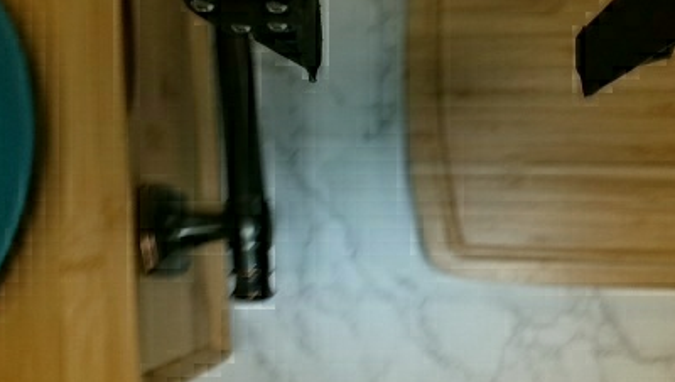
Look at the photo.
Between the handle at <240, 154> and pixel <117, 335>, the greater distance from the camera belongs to the handle at <240, 154>.
